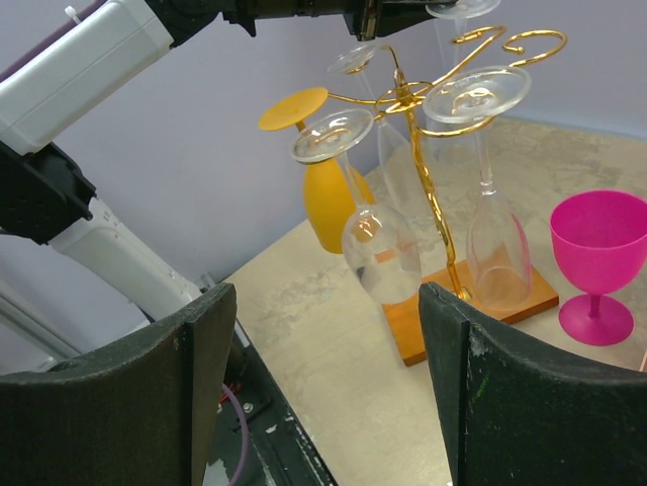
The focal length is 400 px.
The spot at pixel (390,19) is at a depth of 383mm.
Looking at the spot at pixel (178,323) and the spot at pixel (607,344), the camera sits closer to the spot at pixel (178,323).
Relative to the camera, the spot at pixel (147,181) sits at a depth of 736mm.
From the camera's viewpoint, the closer of the spot at pixel (572,46) and the spot at pixel (425,176) is the spot at pixel (425,176).
From the look of it, the spot at pixel (527,210) is 642mm from the camera.
